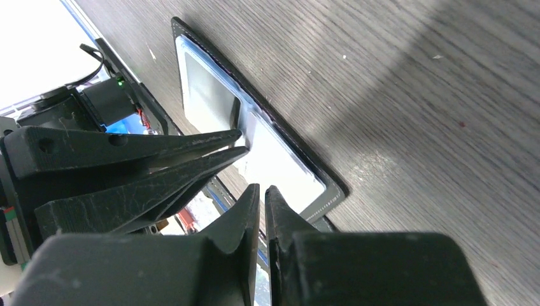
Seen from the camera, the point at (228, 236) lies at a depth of 0.077 metres.
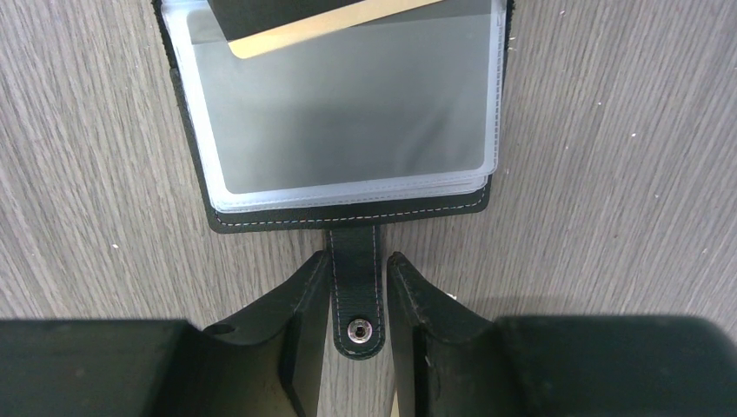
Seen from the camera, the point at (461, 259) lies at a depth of 0.158 metres.
